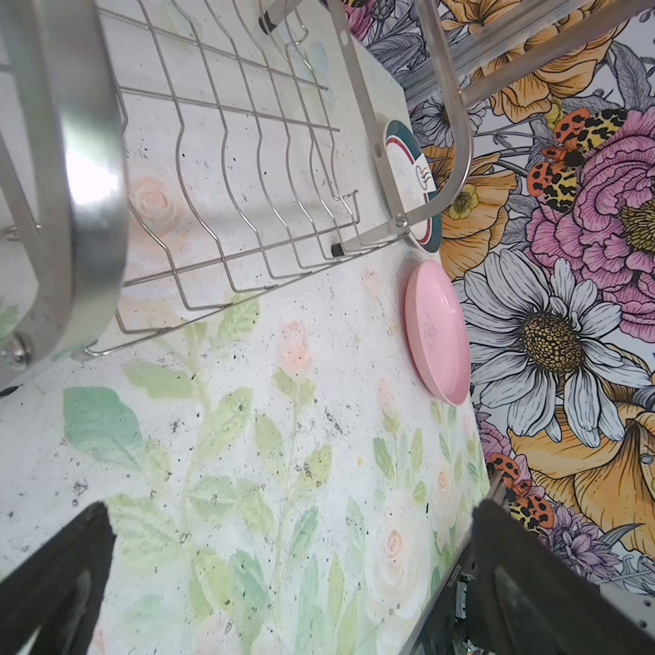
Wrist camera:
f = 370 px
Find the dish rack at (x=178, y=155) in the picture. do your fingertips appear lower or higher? lower
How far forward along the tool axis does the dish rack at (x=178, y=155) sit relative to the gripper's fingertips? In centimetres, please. 21.5cm
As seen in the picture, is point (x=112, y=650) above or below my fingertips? below
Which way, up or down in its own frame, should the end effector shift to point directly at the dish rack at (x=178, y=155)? up
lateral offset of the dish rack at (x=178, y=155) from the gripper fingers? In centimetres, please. 8.3cm left
